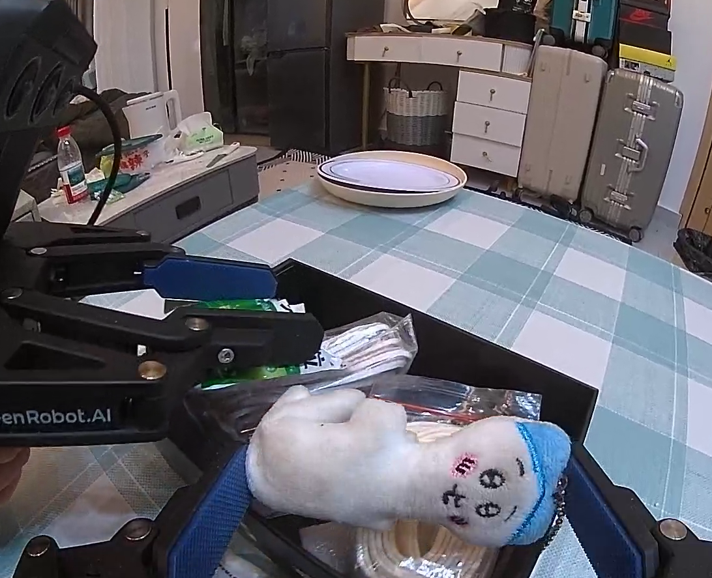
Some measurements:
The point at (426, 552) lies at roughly four inches from the camera.
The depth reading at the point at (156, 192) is thirty-four inches.
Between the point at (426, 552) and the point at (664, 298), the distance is fifteen inches.
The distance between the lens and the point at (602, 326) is eleven inches.
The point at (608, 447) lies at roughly eight inches from the camera.
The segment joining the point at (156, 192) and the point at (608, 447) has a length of thirty-nine inches.
